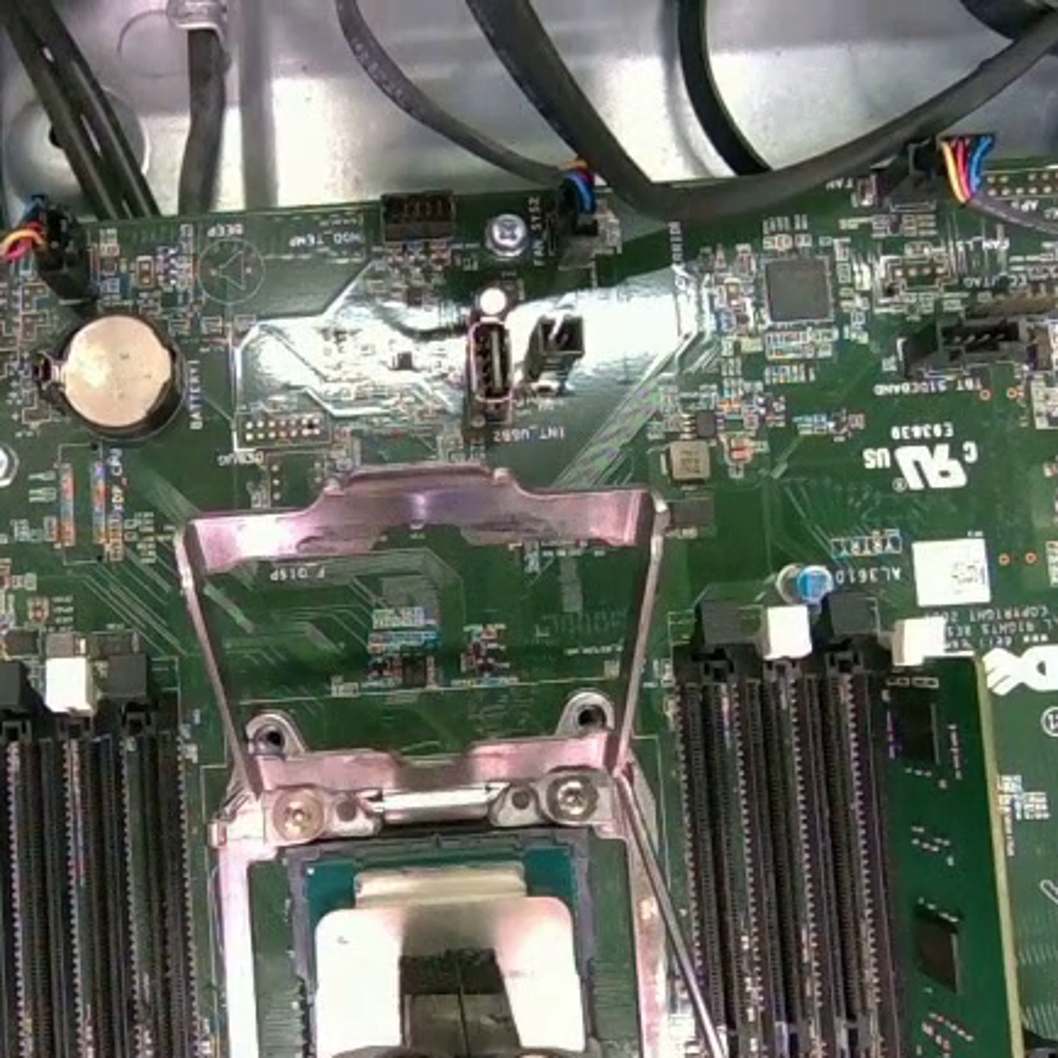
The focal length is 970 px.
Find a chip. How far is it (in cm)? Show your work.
Position in the image: (795, 281)
Edge pixels: (765, 292), (831, 288)
Apparent size = sqrt((831 - 765)^2 + (292 - 288)^2) = 66 px
Real size ≈ 1.2 cm
Depth = focal length * real size / apparent size = 970 * 1.2 / 66 = 17.6 cm
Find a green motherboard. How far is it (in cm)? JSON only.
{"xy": [886, 413], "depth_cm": 17.2}
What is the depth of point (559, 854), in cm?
16.2
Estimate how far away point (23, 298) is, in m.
0.176
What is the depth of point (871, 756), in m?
0.163
